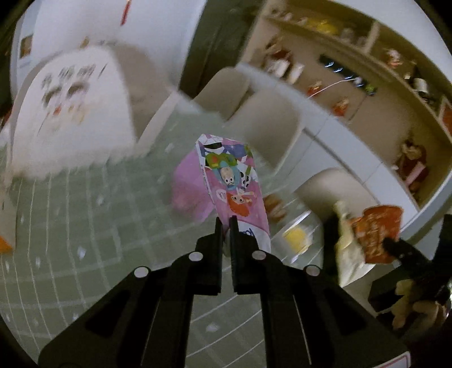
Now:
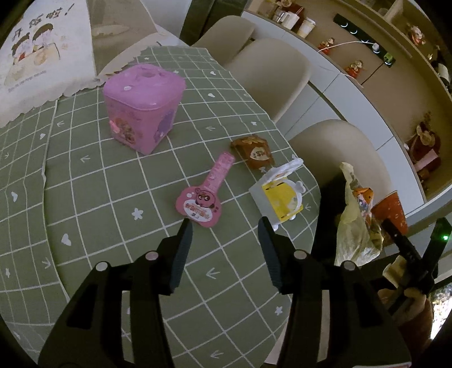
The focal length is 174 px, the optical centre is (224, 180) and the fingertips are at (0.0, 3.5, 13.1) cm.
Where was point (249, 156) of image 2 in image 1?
[270, 215]
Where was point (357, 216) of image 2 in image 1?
[352, 241]
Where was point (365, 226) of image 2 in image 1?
[358, 247]
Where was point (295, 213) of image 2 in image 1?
[306, 247]
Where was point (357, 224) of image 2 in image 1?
[351, 247]
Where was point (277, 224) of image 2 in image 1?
[294, 257]
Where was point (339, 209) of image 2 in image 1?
[337, 239]
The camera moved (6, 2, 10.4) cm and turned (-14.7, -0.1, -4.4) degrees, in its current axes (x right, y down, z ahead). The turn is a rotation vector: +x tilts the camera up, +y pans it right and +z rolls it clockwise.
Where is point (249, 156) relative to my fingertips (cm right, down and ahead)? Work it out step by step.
Match in image 1: (270, 215)
Lens distortion: too large to triangulate
Depth by eye ≈ 24.8 cm
Right of the camera ≈ 3.7 cm
Down from the camera ≈ -3.6 cm
Offset = (right, down, depth) - fingertips = (3.7, -3.6, 24.8) - (0.0, 3.5, 13.1) = (3.7, -7.1, 11.7) cm
Would closing now pinch that exact spot? no
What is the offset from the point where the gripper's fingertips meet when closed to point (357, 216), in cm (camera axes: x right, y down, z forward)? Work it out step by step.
Match in image 1: (352, 241)
Lens distortion: too large to triangulate
Depth by eye ≈ 21.9 cm
Right of the camera ≈ 22.0 cm
Down from the camera ≈ 5.8 cm
Offset = (right, down, depth) - fingertips = (22.0, 5.8, 21.9) - (0.0, 3.5, 13.1) = (22.0, 2.3, 8.8) cm
Would closing now pinch that exact spot? no
